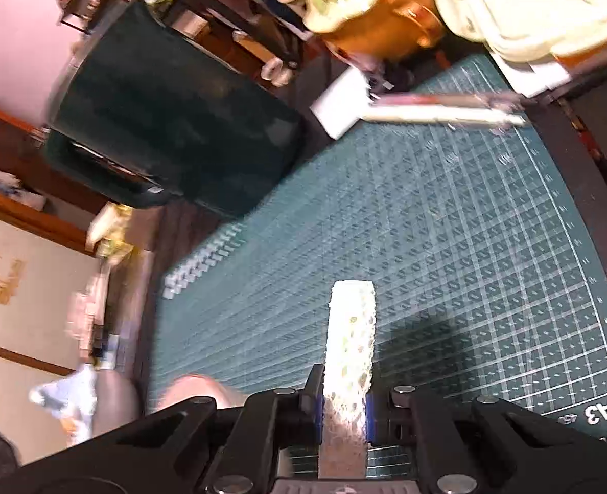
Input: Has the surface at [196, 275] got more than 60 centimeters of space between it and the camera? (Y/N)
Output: N
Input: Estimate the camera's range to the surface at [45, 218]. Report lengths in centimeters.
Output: 163.5 centimeters
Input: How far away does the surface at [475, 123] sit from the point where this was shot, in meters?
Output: 0.205 meters
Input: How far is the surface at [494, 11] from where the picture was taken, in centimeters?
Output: 21.0 centimeters
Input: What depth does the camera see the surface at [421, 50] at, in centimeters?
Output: 27.8 centimeters
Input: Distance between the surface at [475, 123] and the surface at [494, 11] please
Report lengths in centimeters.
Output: 10.2 centimeters
